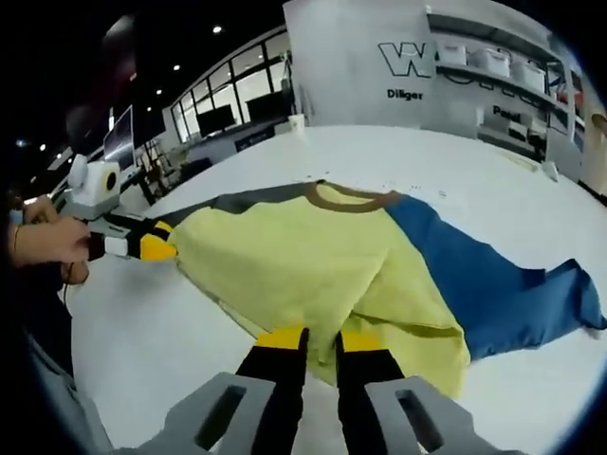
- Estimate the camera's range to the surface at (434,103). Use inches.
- Roughly 46.6 in.
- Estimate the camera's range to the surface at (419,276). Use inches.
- Roughly 6.1 in.
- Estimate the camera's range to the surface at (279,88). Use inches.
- Roughly 114.3 in.
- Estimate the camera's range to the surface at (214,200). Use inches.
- Roughly 13.9 in.
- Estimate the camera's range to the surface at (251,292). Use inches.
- Roughly 6.7 in.
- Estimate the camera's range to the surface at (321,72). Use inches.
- Roughly 73.6 in.
